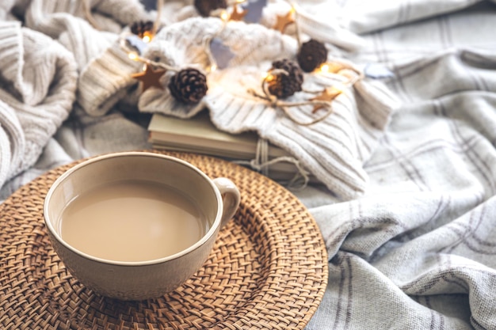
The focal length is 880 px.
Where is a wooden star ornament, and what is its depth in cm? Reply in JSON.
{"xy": [150, 77], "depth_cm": 83.6}
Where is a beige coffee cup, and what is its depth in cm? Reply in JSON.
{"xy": [140, 271], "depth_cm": 59.5}
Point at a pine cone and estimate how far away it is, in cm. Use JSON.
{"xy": [188, 85], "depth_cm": 81.7}
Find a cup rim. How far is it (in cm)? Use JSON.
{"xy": [144, 262], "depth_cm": 59.4}
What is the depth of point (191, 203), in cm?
67.3
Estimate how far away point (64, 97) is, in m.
0.844
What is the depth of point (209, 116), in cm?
83.5
